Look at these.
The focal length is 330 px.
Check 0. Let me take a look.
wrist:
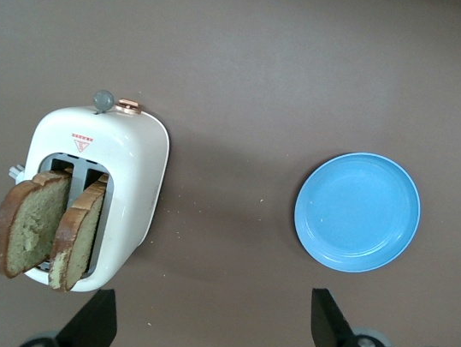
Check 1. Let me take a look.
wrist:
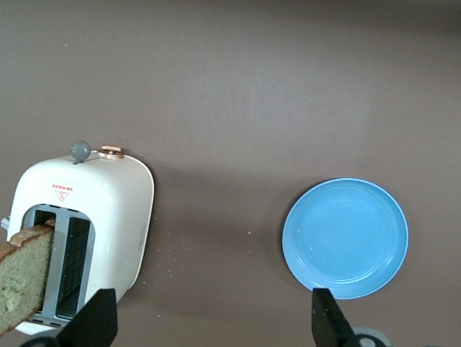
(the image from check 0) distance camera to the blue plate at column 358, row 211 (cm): 53.8
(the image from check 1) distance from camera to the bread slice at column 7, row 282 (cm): 34.6
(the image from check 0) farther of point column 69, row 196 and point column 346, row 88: point column 346, row 88
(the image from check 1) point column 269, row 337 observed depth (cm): 56.9
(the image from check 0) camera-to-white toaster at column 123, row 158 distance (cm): 37.3
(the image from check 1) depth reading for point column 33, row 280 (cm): 38.7
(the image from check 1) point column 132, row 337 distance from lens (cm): 57.8
